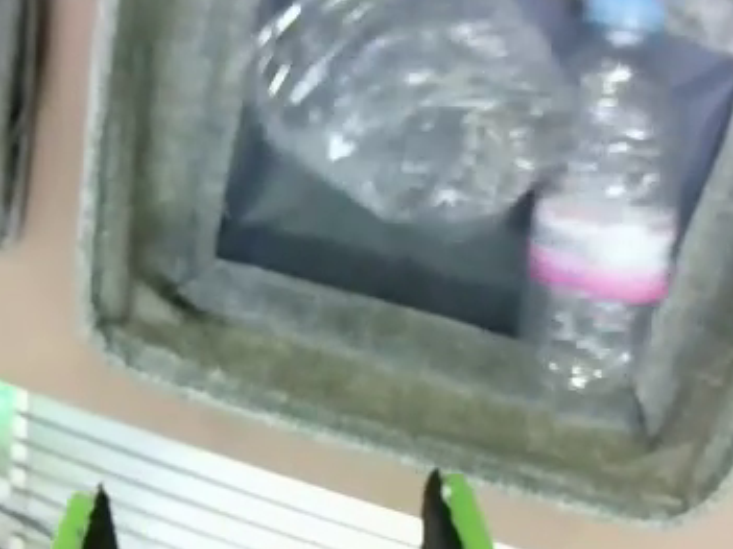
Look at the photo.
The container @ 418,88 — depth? Maybe 0.298 m.
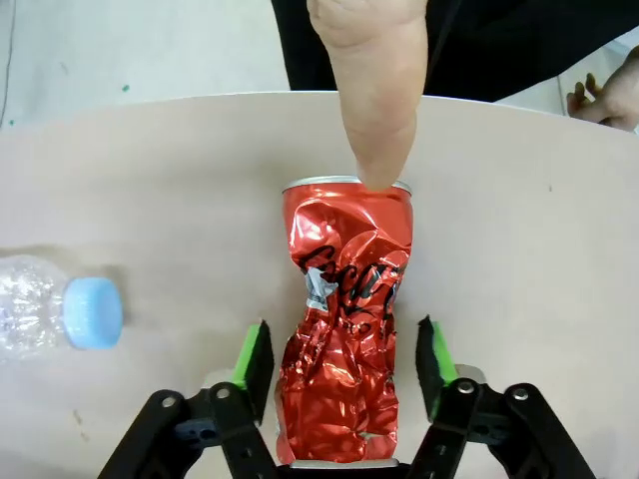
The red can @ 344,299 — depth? Maybe 0.127 m.
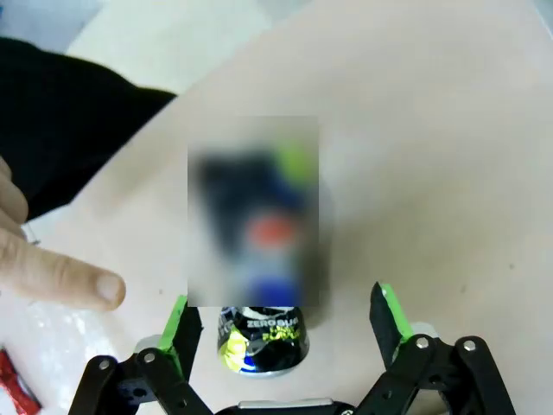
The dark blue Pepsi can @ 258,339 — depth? Maybe 0.141 m.
